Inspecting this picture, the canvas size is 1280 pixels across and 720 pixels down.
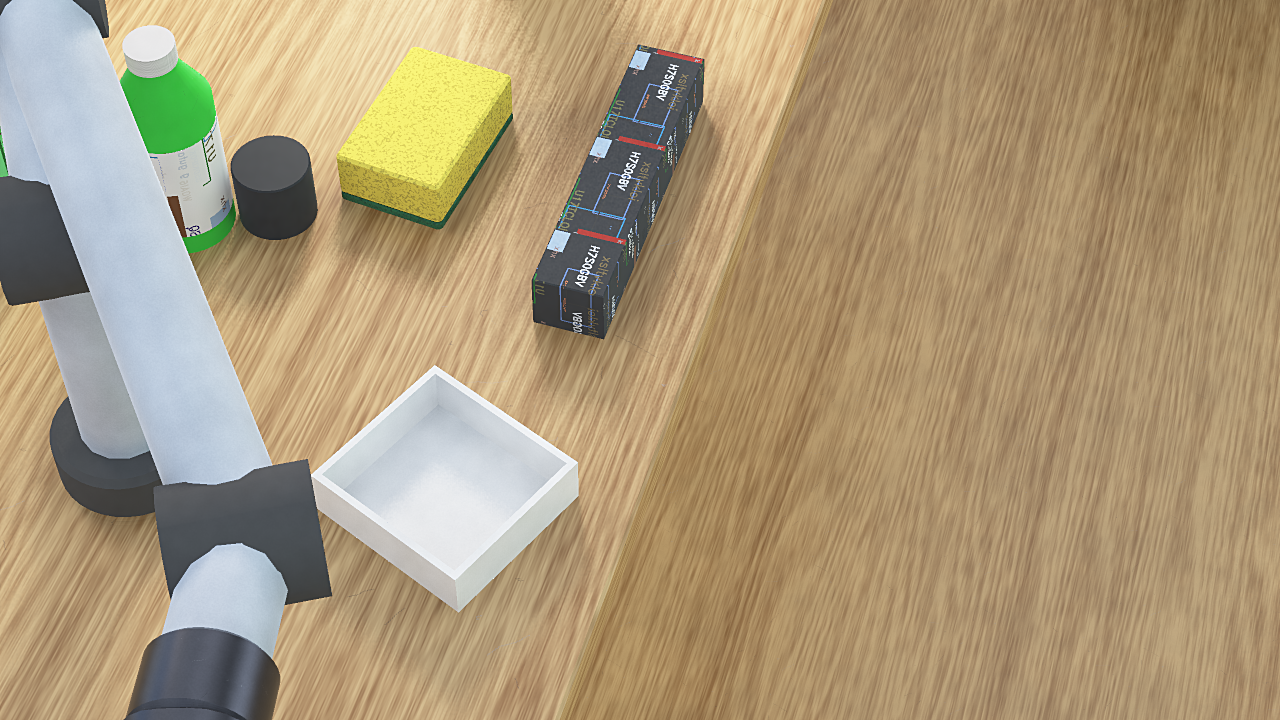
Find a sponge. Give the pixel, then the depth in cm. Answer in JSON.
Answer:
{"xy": [425, 137], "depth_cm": 140.4}

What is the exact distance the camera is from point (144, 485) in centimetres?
124.8

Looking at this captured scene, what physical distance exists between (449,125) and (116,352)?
396mm

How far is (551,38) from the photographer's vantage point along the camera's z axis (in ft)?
4.98

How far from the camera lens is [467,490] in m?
1.28

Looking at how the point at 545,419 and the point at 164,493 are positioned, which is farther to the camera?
the point at 545,419

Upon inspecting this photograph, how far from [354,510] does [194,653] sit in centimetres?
29.1

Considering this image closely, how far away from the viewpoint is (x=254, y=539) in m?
1.00

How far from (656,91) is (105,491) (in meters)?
0.43

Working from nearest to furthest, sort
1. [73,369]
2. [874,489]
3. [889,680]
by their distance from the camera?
[73,369] < [889,680] < [874,489]

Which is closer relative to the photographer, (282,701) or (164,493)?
(164,493)

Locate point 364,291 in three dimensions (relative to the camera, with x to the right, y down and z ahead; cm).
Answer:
(-16.8, -4.2, 137.7)

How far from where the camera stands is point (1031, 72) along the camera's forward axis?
98.52 inches

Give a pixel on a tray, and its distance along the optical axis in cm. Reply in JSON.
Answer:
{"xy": [446, 487], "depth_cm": 128.2}

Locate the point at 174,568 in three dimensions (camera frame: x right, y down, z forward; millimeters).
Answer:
(-207, 93, 1000)

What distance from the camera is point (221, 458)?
3.367 feet

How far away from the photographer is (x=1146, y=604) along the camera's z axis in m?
2.07

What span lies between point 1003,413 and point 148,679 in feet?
4.51

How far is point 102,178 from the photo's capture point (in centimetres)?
108.2
